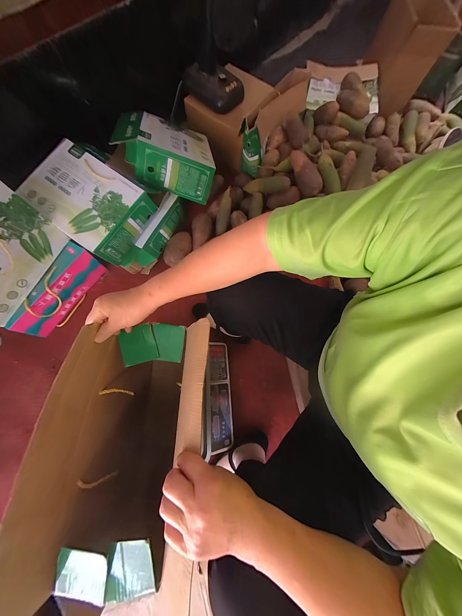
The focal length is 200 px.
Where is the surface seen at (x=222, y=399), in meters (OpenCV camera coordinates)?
(-0.028, 0.295, 0.652)

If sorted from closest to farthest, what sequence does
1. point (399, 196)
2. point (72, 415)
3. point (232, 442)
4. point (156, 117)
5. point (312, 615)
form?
point (399, 196), point (312, 615), point (72, 415), point (232, 442), point (156, 117)

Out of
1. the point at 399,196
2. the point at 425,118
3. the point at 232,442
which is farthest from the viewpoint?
the point at 425,118

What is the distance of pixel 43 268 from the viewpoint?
0.664m

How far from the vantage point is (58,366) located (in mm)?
725

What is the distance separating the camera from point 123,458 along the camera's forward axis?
1.384 feet

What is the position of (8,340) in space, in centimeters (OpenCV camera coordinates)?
(-80.4, 11.7, 72.9)

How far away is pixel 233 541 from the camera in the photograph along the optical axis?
21.2cm

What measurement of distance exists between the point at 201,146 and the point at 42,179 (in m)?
0.569

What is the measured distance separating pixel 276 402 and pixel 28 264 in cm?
91.6

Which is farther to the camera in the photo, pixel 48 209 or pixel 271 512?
pixel 48 209

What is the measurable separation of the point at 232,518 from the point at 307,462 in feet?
0.849

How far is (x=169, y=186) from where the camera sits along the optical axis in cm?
74.8

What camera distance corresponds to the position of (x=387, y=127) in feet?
3.349

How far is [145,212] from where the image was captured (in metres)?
0.699

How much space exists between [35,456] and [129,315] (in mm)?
201

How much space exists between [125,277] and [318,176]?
0.848 meters

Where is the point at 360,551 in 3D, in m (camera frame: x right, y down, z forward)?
(0.155, 0.292, 0.242)

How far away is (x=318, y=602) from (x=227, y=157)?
125.6cm

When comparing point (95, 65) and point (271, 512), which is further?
point (95, 65)

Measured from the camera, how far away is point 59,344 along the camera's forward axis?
2.464 feet

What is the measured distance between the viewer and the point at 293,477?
394 mm

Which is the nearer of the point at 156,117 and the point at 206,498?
the point at 206,498
